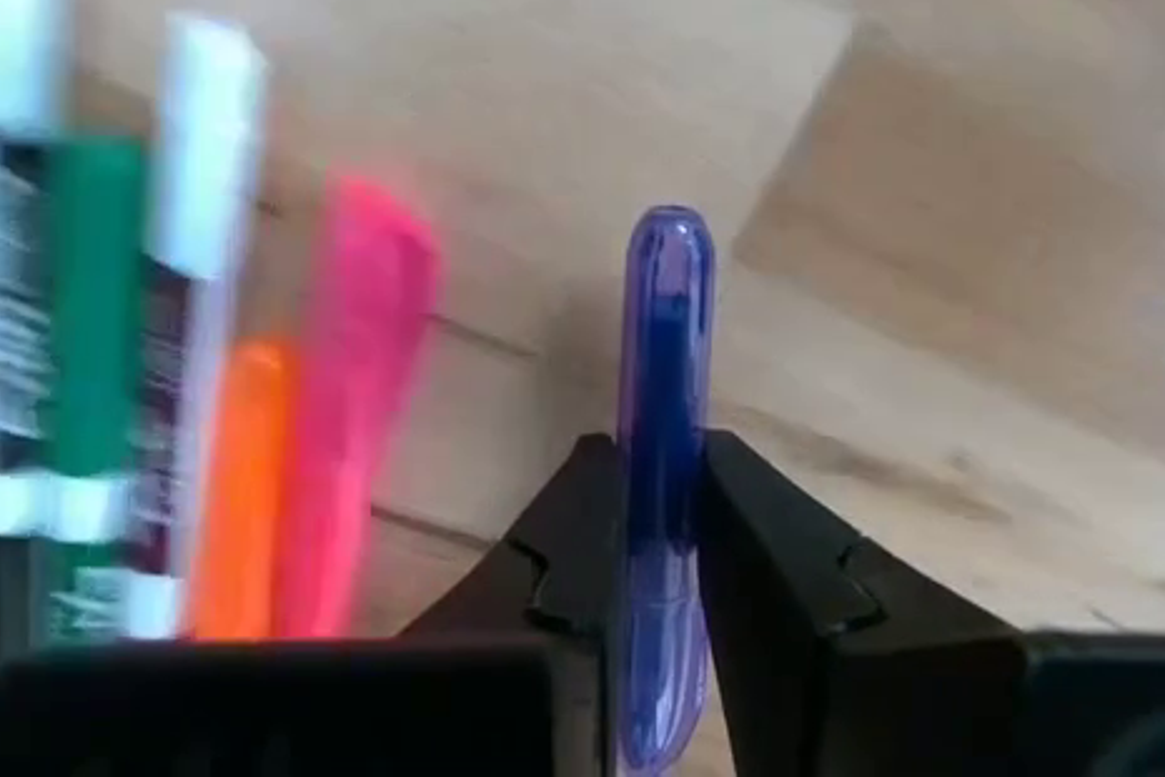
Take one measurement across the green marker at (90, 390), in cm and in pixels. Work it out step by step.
Actual size ≈ 1.1 cm
Edge pixels: (54, 389), (134, 392)
Size in pixels = √((134 - 54)² + (392 - 389)²) = 80 px
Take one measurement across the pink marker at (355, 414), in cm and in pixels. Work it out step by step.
Actual size ≈ 1.3 cm
Edge pixels: (298, 405), (394, 420)
Size in pixels = √((394 - 298)² + (420 - 405)²) = 97 px
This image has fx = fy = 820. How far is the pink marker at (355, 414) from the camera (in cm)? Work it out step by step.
Depth = focal length × actual size / size in pixels = 820 × 1.3 / 97 = 11.0 cm
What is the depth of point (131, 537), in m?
0.117
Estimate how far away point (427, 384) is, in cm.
11.6
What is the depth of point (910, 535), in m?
0.126
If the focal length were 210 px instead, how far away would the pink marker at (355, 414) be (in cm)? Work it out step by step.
Depth = focal length × actual size / size in pixels = 210 × 1.3 / 97 = 2.8 cm
